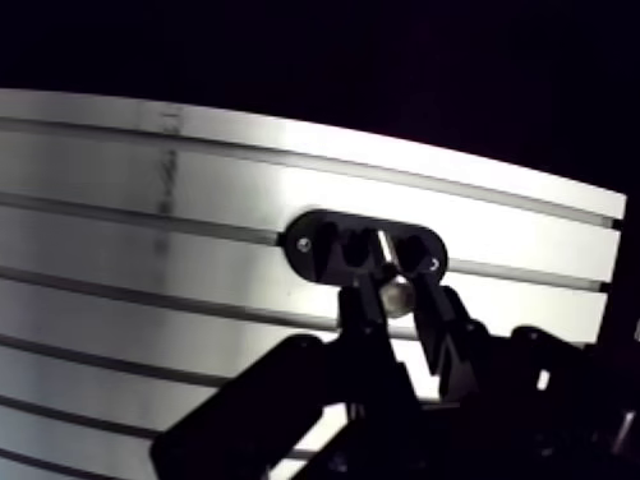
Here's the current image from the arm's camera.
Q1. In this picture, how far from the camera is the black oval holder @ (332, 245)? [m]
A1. ~0.283 meters.

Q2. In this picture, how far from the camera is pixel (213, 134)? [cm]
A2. ~28.7 centimeters.

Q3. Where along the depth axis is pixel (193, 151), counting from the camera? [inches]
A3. ~11.4 inches.

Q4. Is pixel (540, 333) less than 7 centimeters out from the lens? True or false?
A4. False.

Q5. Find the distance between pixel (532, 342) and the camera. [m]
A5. ~0.127 meters.

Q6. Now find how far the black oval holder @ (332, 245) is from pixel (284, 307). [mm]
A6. ~54 millimeters.

